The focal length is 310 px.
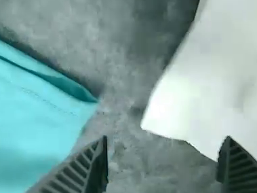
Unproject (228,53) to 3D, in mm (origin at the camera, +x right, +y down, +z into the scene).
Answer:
(49, -21, 148)

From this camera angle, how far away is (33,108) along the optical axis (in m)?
0.154

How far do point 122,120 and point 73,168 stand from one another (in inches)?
2.61

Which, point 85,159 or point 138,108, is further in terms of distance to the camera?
point 138,108

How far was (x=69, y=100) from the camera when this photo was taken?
0.491 feet

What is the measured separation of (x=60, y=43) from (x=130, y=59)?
0.111ft

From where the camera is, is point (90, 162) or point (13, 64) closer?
point (90, 162)

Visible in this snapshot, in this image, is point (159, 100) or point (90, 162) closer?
point (90, 162)

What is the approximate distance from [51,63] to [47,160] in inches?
2.16

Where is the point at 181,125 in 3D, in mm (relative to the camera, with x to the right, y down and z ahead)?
(29, 16, 169)

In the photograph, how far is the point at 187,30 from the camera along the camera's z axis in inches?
5.65

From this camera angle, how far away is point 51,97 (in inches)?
5.91

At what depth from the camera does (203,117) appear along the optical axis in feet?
0.546

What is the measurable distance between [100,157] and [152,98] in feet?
0.180

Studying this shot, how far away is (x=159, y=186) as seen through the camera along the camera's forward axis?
0.195m

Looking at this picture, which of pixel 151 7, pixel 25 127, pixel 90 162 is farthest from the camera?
pixel 25 127

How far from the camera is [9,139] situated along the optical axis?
163 millimetres

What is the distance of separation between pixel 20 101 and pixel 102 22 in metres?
0.057

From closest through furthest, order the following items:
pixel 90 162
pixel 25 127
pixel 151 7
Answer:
pixel 90 162 < pixel 151 7 < pixel 25 127

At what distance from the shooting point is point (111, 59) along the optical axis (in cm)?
15.0

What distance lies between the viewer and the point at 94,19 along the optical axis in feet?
0.459

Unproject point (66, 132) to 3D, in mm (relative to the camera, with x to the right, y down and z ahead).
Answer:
(-33, 19, 161)
